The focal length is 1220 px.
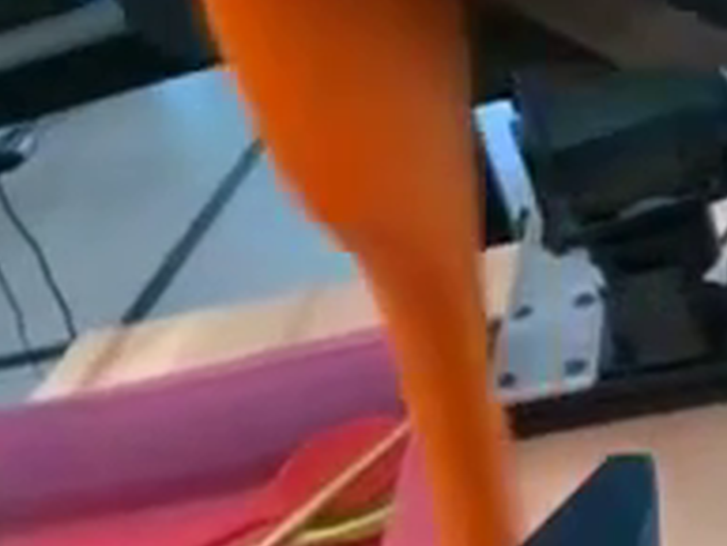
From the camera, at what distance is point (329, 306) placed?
702 mm

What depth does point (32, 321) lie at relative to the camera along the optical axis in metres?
3.220

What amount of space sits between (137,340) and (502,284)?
25.0 centimetres

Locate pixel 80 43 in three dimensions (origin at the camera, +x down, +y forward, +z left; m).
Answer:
(-0.159, 0.899, 0.188)

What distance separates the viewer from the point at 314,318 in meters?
0.699

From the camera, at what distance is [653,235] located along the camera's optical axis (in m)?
0.498

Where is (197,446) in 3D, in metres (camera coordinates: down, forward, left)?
(0.075, 0.555, 0.068)

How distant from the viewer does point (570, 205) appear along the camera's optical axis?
19.37 inches

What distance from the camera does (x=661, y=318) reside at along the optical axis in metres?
0.502

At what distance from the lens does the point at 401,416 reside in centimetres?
52.6

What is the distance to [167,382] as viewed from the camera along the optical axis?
551 millimetres

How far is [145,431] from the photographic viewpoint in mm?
560

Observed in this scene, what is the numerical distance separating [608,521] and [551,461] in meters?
0.428

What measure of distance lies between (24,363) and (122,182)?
99.9 centimetres

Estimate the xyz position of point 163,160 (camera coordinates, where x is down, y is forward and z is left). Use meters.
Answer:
(-0.345, 3.936, 0.583)
